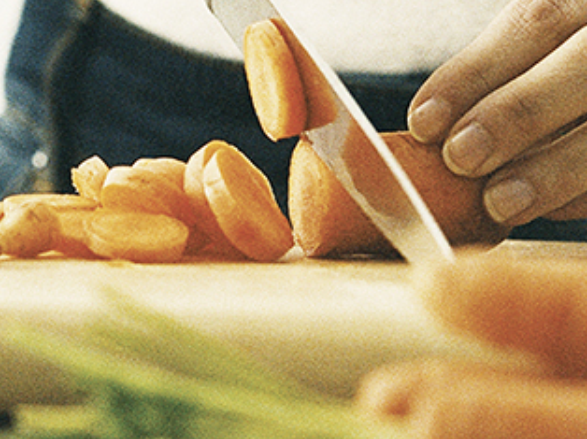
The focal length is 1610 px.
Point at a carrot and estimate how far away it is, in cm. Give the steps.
Pixel: (352, 225)
Opposite edges: (288, 204), (481, 202)
Size in the image = sqrt((481 - 288)^2 + (204 - 202)^2) = 193 px
Physical size: about 7.0 cm
Distance = focal length * physical size / size in the image = 1610 * 7.0 / 193 = 58.4 cm
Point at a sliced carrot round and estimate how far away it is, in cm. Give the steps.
Pixel: (273, 81)
Opposite edges: (258, 21), (288, 137)
Size in the image = sqrt((288 - 258)^2 + (137 - 21)^2) = 120 px
Physical size: about 4.1 cm
Distance = focal length * physical size / size in the image = 1610 * 4.1 / 120 = 55.0 cm
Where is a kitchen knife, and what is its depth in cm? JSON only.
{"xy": [318, 77], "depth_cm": 53.5}
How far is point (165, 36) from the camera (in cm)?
77.5
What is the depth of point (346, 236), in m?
0.593
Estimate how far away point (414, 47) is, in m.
0.737
